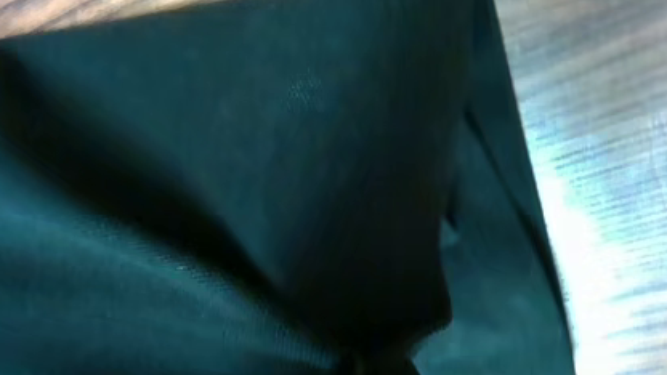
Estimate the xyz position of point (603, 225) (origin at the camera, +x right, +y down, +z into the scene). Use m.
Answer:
(0.084, 0.012, 0.155)

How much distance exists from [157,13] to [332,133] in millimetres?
63

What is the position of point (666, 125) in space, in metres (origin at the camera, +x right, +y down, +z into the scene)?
(0.090, -0.017, 0.134)

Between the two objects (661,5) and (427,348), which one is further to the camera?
(427,348)

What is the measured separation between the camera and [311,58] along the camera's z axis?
0.15 metres

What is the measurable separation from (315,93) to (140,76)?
2.28 inches

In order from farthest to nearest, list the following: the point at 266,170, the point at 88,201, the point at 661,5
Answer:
the point at 88,201 → the point at 266,170 → the point at 661,5

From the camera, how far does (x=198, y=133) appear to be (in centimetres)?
17.2

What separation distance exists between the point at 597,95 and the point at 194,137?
12.2 cm

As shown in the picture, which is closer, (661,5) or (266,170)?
(661,5)

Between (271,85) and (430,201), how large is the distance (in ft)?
0.20

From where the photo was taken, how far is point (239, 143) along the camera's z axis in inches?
6.66

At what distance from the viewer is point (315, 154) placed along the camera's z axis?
0.534 feet

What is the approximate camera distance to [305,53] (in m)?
0.15

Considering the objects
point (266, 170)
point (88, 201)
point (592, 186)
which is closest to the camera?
point (592, 186)

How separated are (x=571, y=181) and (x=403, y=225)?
0.05 metres

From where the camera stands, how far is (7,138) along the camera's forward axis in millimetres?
192

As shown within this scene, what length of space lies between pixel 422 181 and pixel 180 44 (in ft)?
0.28

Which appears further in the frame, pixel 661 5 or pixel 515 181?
pixel 515 181

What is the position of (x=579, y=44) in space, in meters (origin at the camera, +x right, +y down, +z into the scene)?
(0.063, -0.037, 0.130)

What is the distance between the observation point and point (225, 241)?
0.620ft

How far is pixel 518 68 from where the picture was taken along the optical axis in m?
0.14

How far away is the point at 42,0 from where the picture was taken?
168 millimetres
